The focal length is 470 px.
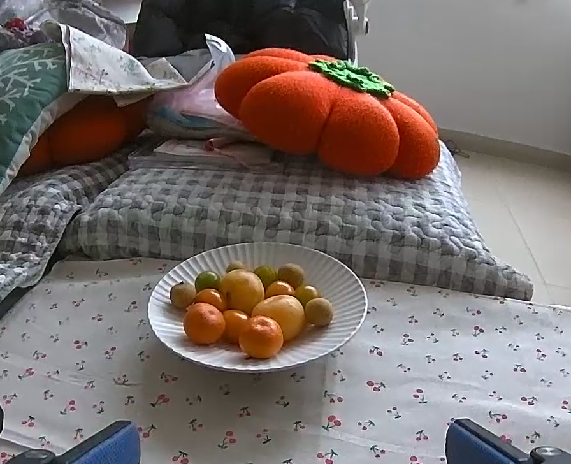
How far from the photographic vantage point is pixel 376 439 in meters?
0.355

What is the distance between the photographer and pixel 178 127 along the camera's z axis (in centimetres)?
79.9

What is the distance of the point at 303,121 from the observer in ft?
2.071

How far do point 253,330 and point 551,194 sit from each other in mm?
1987

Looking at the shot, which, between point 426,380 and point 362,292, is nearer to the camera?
point 426,380

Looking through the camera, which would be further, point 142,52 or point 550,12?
point 550,12

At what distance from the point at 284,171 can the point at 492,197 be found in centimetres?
143.3

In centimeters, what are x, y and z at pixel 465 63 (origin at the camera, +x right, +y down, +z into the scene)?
(91.0, -90.3, 222.7)

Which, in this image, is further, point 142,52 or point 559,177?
point 559,177

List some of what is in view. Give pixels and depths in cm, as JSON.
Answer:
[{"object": "white ribbed plate", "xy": [335, 327], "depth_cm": 43.4}, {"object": "orange pumpkin cushion", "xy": [328, 109], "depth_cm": 64.0}, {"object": "cherry-print tablecloth", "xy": [456, 391], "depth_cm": 40.4}]

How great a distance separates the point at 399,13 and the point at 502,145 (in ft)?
2.849

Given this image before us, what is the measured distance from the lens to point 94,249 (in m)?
0.593

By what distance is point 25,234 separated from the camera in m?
0.567

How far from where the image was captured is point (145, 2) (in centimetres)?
122.7

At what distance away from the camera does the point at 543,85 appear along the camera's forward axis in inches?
84.10

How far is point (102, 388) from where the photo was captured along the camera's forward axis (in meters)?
0.399

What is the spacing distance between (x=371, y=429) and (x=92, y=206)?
47.3 centimetres

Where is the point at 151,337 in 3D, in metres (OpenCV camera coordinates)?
(-0.138, 0.105, 0.464)
